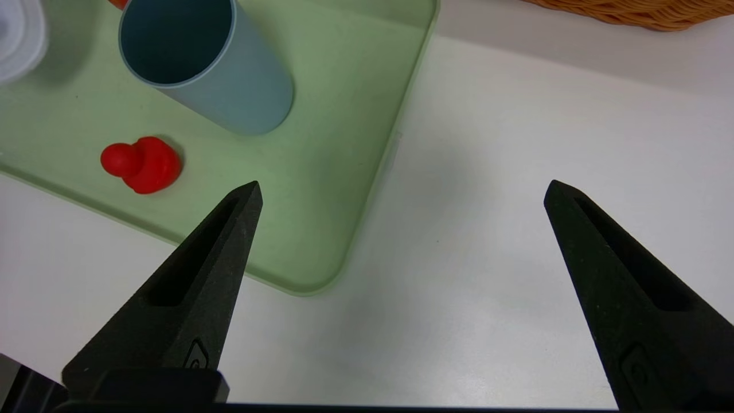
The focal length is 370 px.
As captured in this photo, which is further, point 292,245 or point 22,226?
point 22,226

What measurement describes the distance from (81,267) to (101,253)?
0.072ft

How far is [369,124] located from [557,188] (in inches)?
7.78

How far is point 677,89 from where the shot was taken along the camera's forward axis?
0.26m

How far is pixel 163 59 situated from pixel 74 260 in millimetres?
201

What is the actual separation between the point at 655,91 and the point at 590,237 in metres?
0.24

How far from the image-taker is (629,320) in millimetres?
74

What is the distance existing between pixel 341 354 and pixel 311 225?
9.7 cm

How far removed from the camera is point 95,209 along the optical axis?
317 mm

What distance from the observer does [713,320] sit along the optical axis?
0.219ft

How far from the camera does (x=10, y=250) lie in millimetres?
327

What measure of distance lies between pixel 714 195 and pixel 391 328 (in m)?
0.24

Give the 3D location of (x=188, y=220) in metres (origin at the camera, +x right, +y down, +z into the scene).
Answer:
(-0.147, 0.009, 0.302)

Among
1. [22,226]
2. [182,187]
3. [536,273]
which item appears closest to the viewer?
[536,273]

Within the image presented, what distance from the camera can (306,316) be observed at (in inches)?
10.98

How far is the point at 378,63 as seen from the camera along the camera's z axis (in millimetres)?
295

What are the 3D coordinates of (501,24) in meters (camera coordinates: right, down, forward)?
(0.102, -0.142, 0.286)

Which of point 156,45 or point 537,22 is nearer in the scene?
point 156,45

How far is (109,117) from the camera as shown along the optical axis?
1.071 feet

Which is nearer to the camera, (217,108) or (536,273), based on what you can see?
(217,108)

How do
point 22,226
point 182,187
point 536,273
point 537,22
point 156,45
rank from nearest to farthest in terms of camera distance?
1. point 156,45
2. point 536,273
3. point 537,22
4. point 182,187
5. point 22,226

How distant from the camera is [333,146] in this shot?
0.29 meters

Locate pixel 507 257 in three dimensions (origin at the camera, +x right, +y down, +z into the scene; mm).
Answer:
(98, 34, 263)
